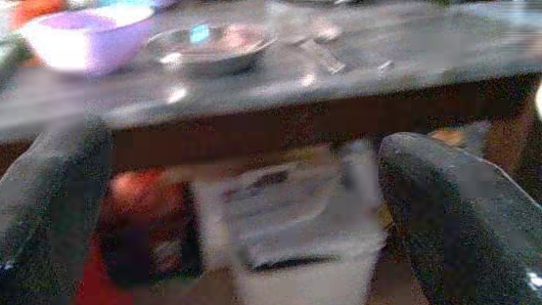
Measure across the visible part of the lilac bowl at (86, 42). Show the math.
Real size ≈ 13.6 cm
Edge pixels: (33, 49), (148, 35)
Size in pixels = √((148 - 33)² + (49 - 35)²) = 116 px
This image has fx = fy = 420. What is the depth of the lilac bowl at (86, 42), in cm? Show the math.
Distance from the camera = focal length · real size / size in pixels = 420 · 13.6 / 116 = 49.2 cm
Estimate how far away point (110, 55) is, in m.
0.483
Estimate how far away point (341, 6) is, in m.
0.824
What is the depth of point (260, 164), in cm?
101.8
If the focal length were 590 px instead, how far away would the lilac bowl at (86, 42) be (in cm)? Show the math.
Distance from the camera = focal length · real size / size in pixels = 590 · 13.6 / 116 = 69.2 cm
